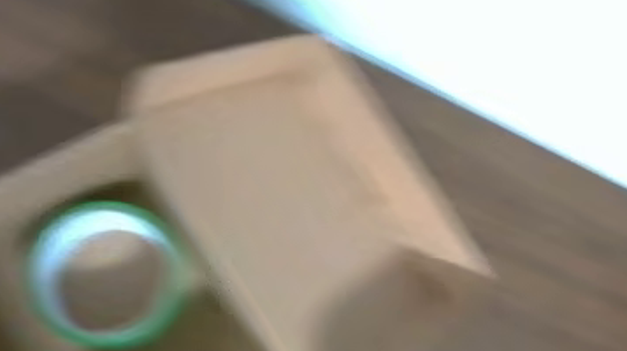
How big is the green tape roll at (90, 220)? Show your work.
Real size ~ 10.4 cm
Edge pixels: (27, 275), (188, 275)
Apparent size = 188 - 27 = 161 px
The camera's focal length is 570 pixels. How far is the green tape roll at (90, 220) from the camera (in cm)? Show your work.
Depth = focal length * real size / apparent size = 570 * 10.4 / 161 = 36.8 cm
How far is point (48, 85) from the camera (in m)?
0.423
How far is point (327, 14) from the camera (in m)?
0.463
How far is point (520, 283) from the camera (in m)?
0.472
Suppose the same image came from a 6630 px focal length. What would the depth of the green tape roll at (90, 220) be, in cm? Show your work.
Depth = focal length * real size / apparent size = 6630 * 10.4 / 161 = 428.3 cm
